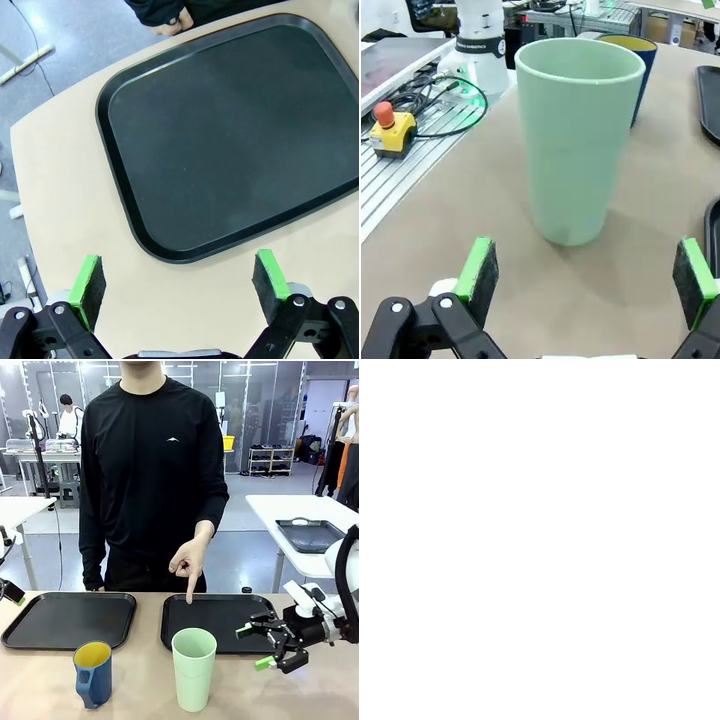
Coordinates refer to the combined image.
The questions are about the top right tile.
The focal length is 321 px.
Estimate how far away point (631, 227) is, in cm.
30.0
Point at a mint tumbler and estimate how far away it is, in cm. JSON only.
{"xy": [579, 140], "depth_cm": 19.9}
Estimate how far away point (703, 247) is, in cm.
28.2
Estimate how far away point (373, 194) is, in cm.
47.7
